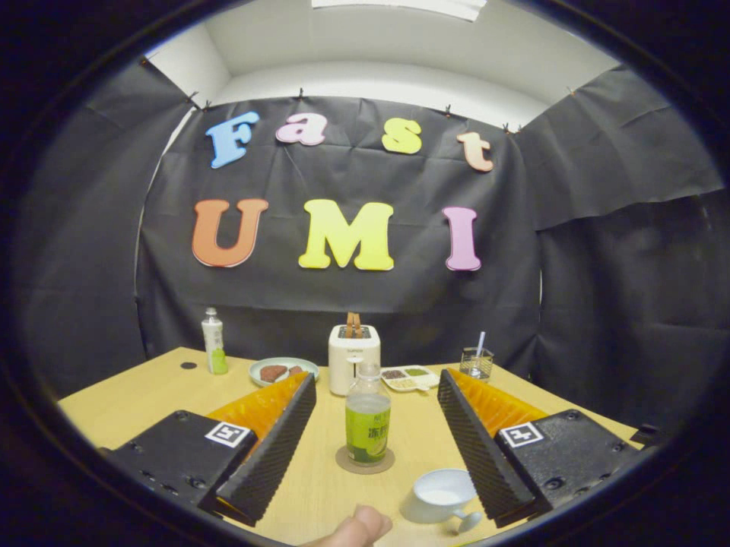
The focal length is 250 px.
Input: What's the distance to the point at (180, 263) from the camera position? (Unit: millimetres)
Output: That's 733 millimetres.
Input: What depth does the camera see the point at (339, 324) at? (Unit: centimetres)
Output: Estimated at 82.1 centimetres.
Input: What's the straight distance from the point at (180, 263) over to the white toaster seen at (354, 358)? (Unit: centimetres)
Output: It comes to 76.1 centimetres.
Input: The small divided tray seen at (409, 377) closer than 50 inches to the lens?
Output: Yes
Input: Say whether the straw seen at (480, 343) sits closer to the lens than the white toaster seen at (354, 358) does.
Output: No
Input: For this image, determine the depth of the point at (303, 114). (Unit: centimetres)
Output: Its depth is about 87.6 centimetres.
